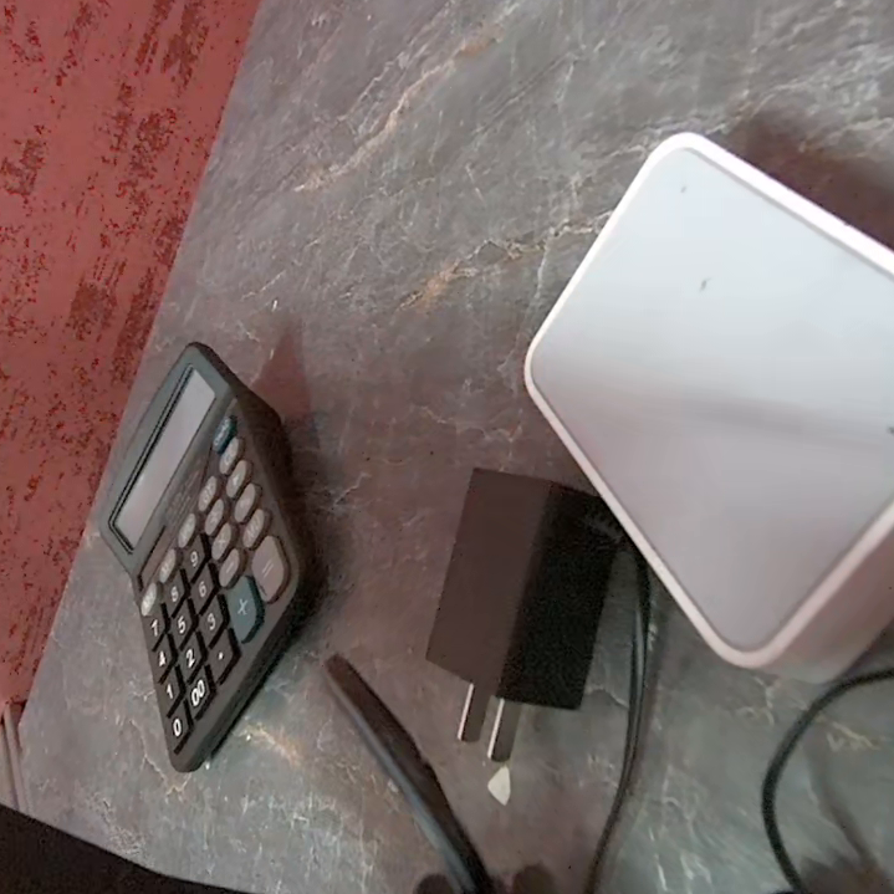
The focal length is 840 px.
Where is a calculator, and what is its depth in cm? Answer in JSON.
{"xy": [205, 536], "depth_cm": 37.0}
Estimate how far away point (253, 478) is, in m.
0.35
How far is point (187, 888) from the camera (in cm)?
18.1
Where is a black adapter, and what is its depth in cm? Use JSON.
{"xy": [537, 541], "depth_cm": 19.4}
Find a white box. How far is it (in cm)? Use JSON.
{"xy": [777, 391], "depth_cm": 15.6}
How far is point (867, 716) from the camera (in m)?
0.15
